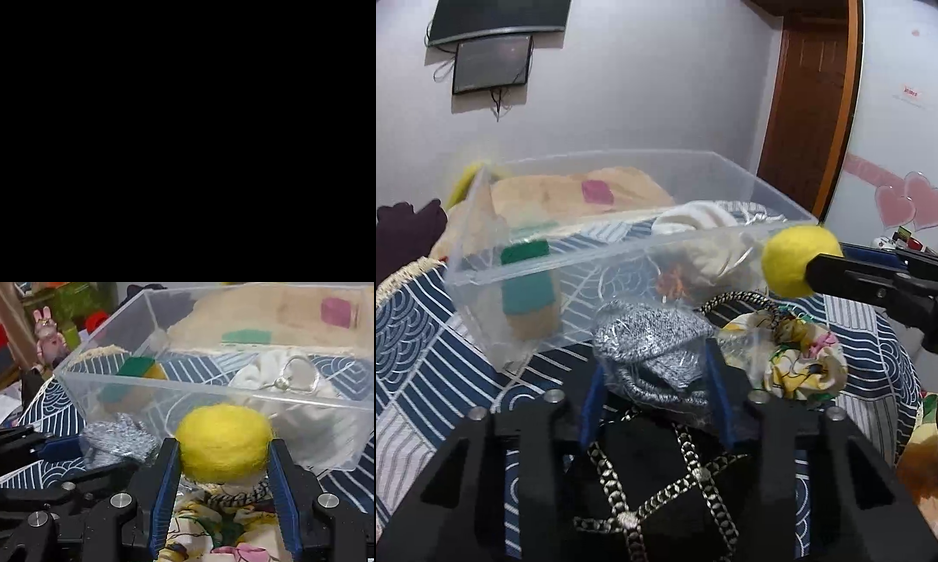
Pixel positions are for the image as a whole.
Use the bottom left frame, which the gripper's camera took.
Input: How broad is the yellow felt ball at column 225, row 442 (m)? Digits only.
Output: 0.038
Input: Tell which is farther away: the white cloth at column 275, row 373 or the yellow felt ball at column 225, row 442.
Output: white cloth
